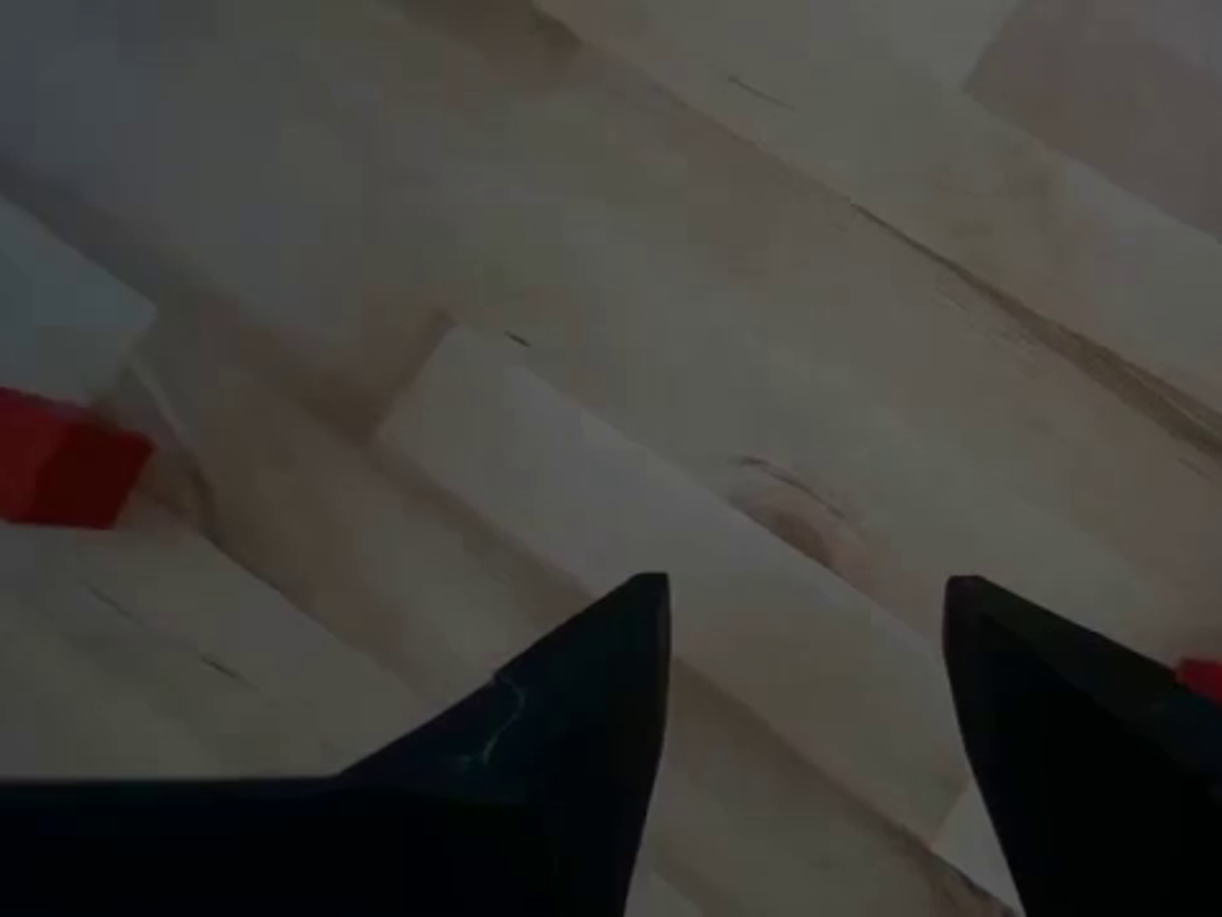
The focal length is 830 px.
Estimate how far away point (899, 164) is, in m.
0.24
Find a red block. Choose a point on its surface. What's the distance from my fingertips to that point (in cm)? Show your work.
Where the fingertips would meet: at (817, 605), depth ≈ 10.9 cm
Red block: at (34, 459), depth ≈ 21.1 cm
Ahead = object depth - fingertip depth = 21.1 - 10.9 = 10.2 cm
Right of the fingertips ≈ -19.2 cm
Down from the fingertips ≈ -2.0 cm
Distance = sqrt(ahead^2 + right^2 + down^2) = sqrt(10.2^2 + (-19.2)^2 + (-2.0)^2) = 21.8 cm
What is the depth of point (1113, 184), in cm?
23.7
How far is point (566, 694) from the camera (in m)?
0.07
